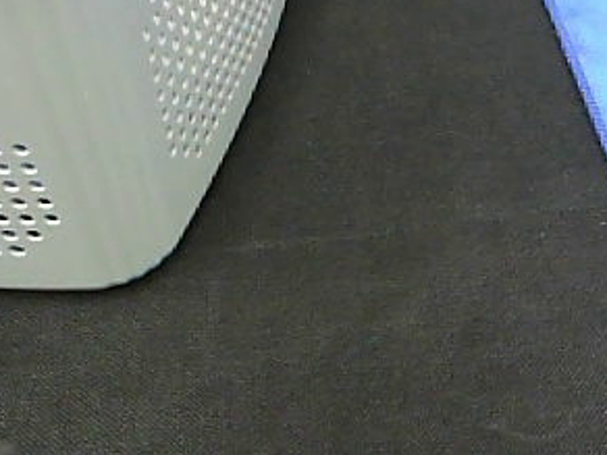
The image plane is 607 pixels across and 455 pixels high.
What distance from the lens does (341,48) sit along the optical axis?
21.45 inches

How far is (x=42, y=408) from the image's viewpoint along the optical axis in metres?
0.413

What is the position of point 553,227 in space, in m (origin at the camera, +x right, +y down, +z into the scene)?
(0.112, 0.000, 0.454)

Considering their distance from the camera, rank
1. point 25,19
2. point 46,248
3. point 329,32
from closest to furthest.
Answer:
point 25,19
point 46,248
point 329,32

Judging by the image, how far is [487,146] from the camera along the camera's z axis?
1.606 feet

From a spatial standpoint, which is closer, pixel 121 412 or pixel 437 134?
pixel 121 412

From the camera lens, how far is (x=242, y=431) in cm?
39.8

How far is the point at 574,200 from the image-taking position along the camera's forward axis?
464 millimetres

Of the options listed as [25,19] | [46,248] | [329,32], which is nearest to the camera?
[25,19]

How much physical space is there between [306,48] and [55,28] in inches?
8.76

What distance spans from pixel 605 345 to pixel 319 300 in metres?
0.120

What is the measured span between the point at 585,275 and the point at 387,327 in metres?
0.089

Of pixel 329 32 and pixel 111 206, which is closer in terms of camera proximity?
pixel 111 206

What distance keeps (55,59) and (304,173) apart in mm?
163

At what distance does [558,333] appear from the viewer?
0.417m

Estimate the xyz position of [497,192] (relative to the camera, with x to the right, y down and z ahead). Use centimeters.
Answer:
(9.0, -1.6, 47.0)

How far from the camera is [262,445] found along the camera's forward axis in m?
0.394

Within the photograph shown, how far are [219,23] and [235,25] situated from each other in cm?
2.3

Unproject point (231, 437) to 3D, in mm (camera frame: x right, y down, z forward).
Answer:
(-28, 81, 397)

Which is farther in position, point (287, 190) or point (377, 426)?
point (287, 190)

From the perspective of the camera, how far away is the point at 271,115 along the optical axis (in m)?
0.515

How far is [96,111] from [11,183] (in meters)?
0.048

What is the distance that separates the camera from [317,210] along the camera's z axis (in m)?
0.471
